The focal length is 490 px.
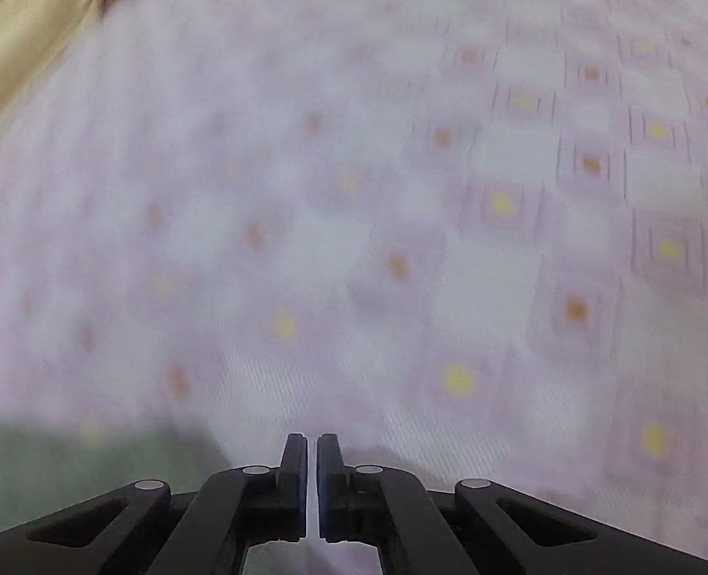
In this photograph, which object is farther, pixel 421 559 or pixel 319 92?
pixel 319 92

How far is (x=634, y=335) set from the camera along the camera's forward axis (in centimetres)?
16.7

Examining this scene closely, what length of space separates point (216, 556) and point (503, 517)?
0.156 ft

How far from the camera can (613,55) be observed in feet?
0.857

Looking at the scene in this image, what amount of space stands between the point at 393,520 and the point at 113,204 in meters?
0.306

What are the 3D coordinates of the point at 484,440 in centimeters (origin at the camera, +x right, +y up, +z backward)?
(4.7, -5.3, -16.4)

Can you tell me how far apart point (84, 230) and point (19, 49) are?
0.533m

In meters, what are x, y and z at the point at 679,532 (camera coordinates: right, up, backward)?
(0.114, -0.079, -0.125)

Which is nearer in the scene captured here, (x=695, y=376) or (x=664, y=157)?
(x=695, y=376)

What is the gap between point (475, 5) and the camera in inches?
12.94

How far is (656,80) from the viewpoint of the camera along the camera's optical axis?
0.240m

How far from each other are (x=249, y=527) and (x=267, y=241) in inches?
6.89

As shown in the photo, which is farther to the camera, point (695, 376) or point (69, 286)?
point (69, 286)

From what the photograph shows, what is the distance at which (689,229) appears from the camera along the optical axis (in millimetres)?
184

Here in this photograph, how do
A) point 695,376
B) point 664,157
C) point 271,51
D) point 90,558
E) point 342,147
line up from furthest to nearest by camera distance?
point 271,51
point 342,147
point 664,157
point 695,376
point 90,558

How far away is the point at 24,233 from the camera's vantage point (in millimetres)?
334

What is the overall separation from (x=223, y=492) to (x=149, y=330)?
6.86 inches

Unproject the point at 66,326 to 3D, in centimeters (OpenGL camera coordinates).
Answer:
(-17.1, -2.0, -25.8)

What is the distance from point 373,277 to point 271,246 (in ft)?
0.190

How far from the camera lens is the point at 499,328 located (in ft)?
0.609

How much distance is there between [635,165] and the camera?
0.689ft

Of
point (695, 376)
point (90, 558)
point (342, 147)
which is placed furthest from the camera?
point (342, 147)

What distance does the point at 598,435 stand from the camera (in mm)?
153
